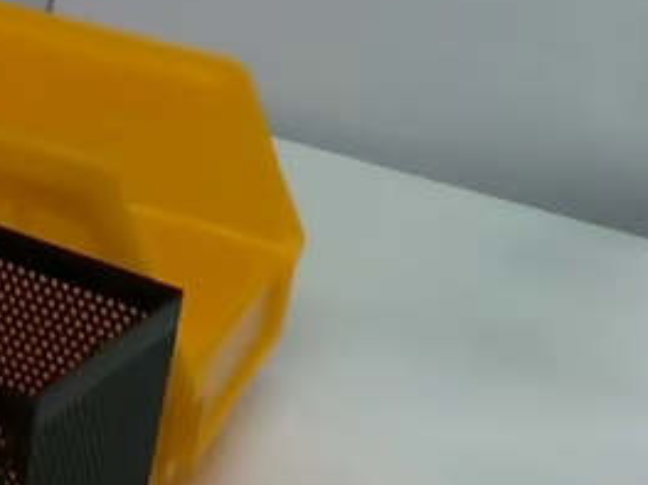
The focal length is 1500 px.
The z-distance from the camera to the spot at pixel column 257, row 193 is 21 inches.
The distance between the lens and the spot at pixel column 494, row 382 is 24 inches.
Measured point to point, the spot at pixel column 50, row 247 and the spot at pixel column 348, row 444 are 8 inches apart.
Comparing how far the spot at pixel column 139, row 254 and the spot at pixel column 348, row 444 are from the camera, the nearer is the spot at pixel column 139, row 254.
